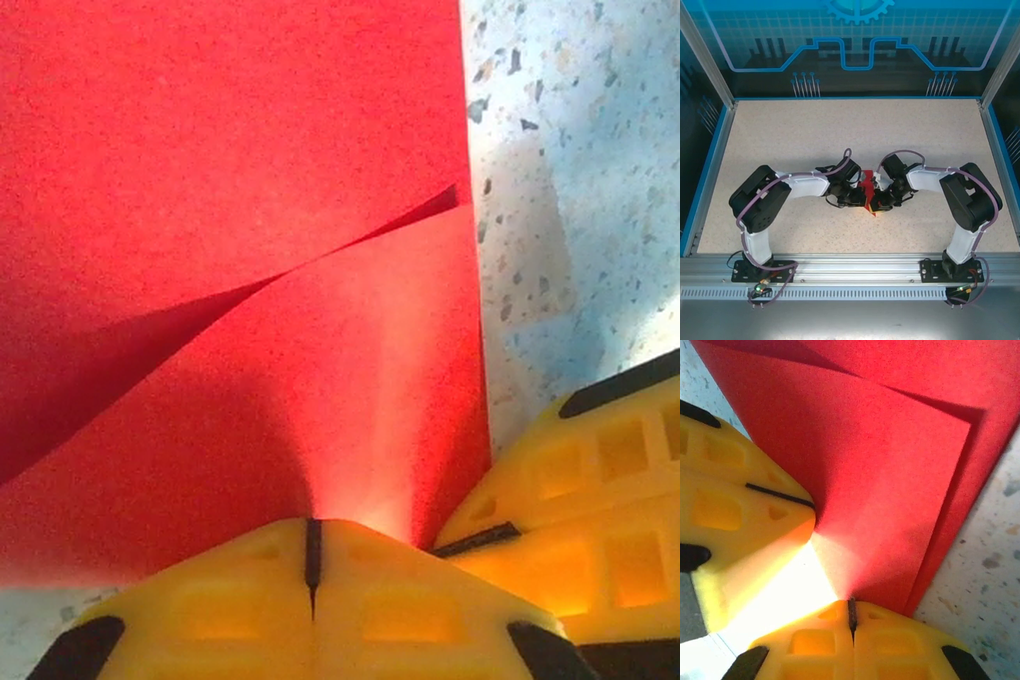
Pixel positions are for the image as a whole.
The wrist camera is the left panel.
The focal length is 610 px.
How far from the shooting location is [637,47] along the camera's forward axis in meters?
0.105

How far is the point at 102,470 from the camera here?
6.9 centimetres

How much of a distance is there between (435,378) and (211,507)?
0.041m

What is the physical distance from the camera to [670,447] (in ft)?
0.304

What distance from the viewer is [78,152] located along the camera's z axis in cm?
6.0

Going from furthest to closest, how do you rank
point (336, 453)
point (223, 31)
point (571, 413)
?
point (571, 413)
point (336, 453)
point (223, 31)

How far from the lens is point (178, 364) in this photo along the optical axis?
0.071 metres

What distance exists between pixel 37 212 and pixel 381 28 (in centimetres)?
4.7

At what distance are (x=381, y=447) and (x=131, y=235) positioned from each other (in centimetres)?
5.1

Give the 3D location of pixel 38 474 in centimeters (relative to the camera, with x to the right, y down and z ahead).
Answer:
(-3.3, 1.5, 6.5)

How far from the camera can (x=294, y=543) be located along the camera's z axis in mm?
80

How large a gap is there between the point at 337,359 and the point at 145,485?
30 millimetres

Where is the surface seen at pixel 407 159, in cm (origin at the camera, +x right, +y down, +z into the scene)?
(0.9, -2.5, 8.4)

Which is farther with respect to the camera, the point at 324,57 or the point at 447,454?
the point at 447,454

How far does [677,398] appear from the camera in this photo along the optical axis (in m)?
0.095

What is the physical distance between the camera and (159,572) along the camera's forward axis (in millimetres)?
71

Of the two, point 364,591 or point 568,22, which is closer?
point 364,591
